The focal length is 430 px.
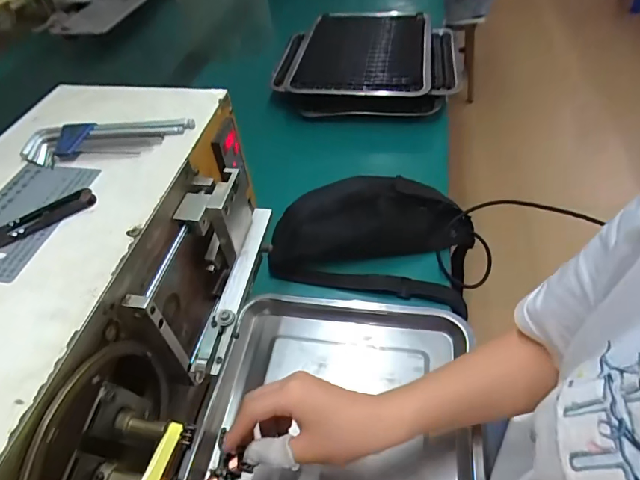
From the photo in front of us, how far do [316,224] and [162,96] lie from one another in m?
0.248

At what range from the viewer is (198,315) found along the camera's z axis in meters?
0.465

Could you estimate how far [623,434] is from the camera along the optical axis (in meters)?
0.230

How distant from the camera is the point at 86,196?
35.5 cm

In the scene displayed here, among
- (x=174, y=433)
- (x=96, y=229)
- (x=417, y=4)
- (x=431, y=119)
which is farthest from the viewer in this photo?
(x=417, y=4)

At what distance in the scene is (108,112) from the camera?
0.445 m

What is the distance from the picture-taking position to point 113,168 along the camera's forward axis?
38.2 cm

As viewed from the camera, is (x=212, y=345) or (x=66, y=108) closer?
(x=212, y=345)

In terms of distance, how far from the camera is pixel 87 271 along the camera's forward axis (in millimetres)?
309

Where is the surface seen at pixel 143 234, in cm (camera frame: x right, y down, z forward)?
(-14.0, -0.4, 34.0)

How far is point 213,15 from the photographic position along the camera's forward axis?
1068 mm

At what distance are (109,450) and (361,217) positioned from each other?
40.3 cm

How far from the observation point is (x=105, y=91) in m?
0.478

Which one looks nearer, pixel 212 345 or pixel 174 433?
pixel 174 433

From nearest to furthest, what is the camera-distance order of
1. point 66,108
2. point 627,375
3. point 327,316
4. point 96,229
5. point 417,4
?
1. point 627,375
2. point 96,229
3. point 66,108
4. point 327,316
5. point 417,4

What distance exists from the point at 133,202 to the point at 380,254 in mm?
355

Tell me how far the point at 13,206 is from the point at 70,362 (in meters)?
0.174

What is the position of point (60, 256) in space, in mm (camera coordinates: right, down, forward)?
(-195, 13, 320)

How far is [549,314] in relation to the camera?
35.4cm

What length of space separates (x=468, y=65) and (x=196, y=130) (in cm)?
215.4

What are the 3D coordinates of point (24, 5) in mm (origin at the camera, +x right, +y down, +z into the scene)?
(-870, -689, 1253)

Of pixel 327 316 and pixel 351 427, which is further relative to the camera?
pixel 327 316

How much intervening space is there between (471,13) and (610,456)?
80.87 inches
